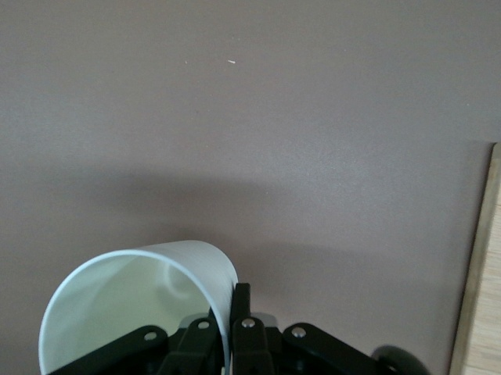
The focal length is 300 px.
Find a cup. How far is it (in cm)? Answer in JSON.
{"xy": [124, 291], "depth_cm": 16.8}
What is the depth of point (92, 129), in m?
0.263
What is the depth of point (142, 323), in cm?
17.4
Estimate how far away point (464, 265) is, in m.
0.251
